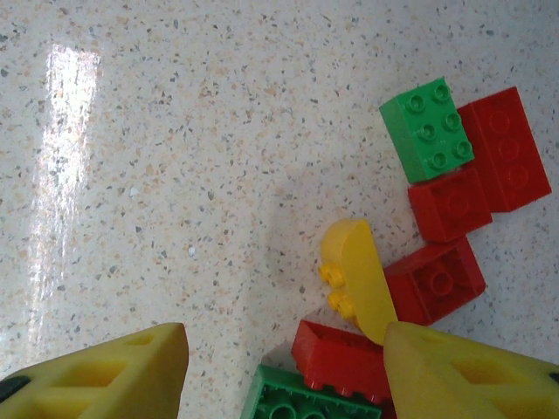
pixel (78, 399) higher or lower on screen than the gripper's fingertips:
lower
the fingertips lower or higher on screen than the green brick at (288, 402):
higher
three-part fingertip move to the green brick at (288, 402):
right by 0.2 centimeters; down by 8.0 centimeters; forward by 3.6 centimeters
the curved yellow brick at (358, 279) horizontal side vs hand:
right
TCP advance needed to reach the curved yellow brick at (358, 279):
6.1 centimeters
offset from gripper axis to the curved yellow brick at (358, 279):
right by 3.5 centimeters; down by 2.6 centimeters
